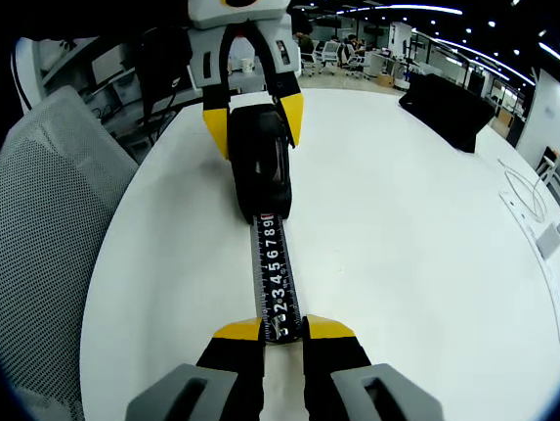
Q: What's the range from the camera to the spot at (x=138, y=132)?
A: Somewhere near 114.1 centimetres.
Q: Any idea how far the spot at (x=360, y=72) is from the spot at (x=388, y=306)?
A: I'd say 542.6 centimetres.
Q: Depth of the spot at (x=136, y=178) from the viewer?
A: Close to 24.8 centimetres.
